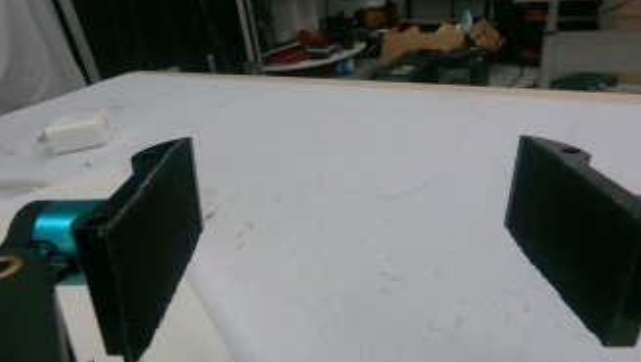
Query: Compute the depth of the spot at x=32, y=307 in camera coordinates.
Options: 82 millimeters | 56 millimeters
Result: 56 millimeters
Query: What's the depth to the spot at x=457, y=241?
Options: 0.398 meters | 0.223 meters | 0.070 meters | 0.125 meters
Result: 0.223 meters
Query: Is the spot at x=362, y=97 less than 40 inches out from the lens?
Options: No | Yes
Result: Yes
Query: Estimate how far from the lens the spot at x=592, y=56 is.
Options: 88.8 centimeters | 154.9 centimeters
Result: 154.9 centimeters
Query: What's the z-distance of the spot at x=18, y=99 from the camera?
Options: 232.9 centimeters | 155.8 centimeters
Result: 155.8 centimeters
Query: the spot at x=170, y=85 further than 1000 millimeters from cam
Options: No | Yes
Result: No
